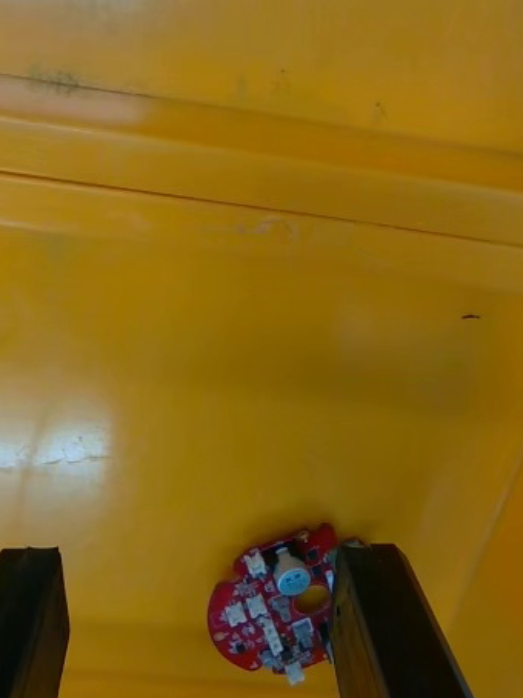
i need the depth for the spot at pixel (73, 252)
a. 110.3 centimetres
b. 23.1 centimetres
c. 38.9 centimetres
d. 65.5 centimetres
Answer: b
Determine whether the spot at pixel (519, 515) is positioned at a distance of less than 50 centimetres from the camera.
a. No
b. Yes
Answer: b
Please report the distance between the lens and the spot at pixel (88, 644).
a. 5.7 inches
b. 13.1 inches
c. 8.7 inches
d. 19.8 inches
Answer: b
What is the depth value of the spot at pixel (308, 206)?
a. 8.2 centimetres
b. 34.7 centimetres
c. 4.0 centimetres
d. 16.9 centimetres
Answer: d
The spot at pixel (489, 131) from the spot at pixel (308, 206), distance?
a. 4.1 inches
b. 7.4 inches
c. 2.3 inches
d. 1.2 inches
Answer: a
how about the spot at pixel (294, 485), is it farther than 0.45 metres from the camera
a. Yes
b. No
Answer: b
